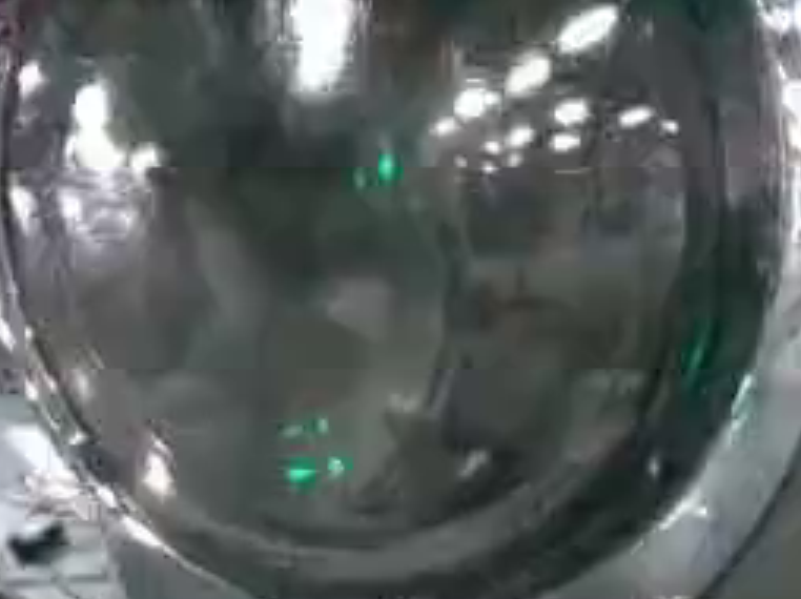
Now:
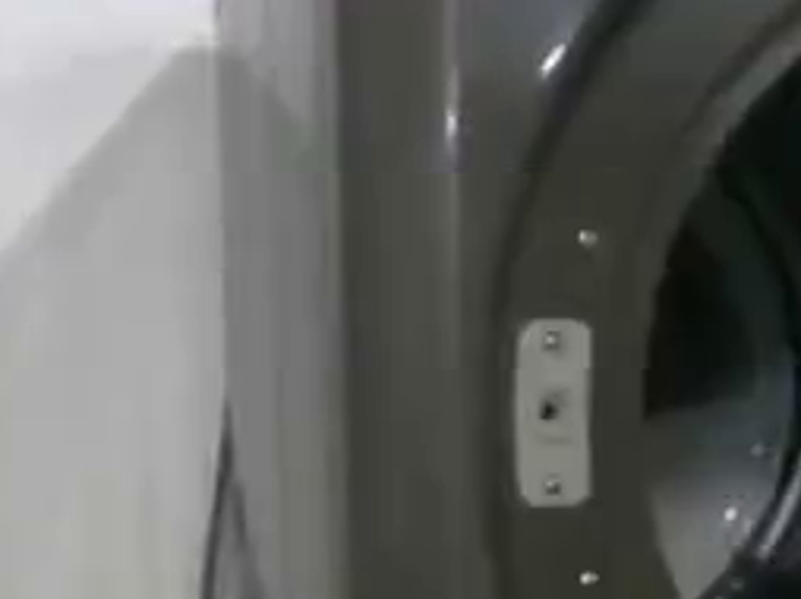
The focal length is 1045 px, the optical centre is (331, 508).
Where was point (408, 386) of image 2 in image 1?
out of view
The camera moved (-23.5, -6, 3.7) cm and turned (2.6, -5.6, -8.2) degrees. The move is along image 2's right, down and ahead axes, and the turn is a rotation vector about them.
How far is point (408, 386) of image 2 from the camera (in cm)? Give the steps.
Match in image 1: out of view, so can't triangulate
Estimated depth: about 43.5 cm
